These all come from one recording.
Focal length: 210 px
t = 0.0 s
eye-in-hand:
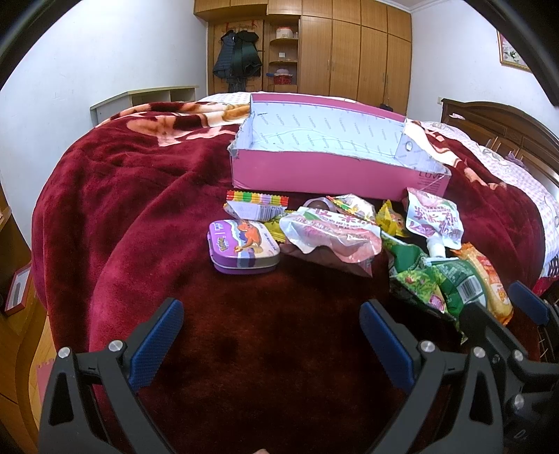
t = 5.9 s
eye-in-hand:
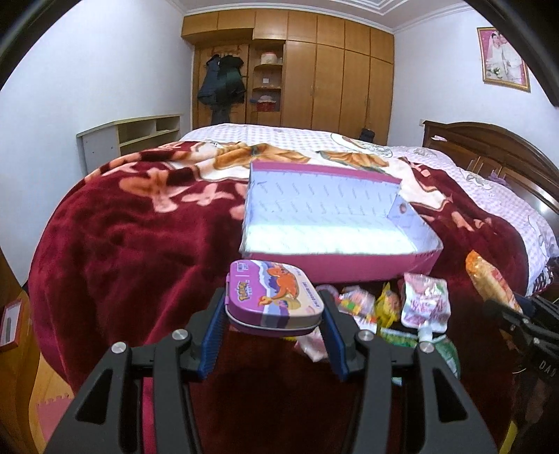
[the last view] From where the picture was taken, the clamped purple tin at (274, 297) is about ten centimetres away.
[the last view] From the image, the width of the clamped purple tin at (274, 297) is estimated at five centimetres.
